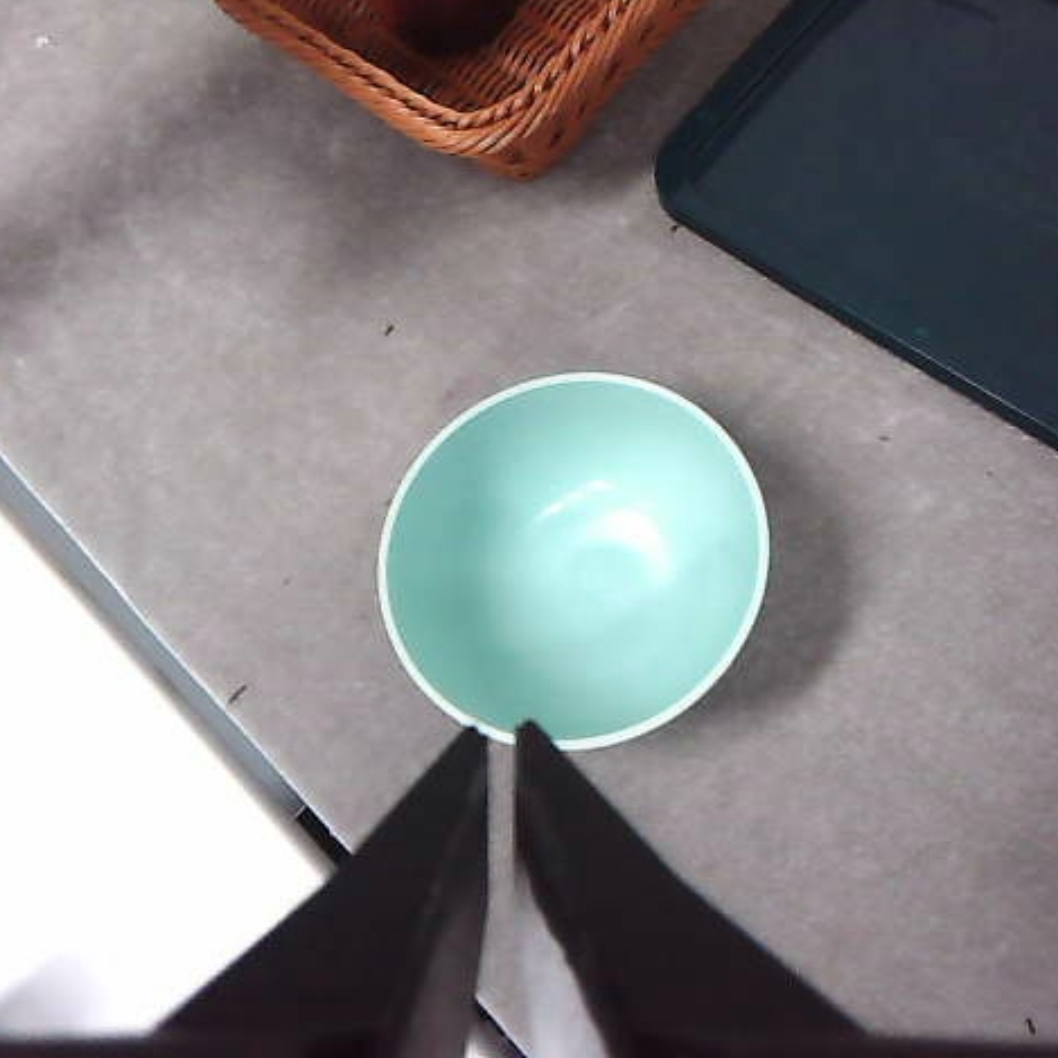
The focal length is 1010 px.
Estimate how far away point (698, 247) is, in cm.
39.4
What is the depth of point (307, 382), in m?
0.422
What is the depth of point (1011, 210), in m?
0.360
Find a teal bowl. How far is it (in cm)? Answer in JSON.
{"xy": [576, 544], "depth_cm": 36.2}
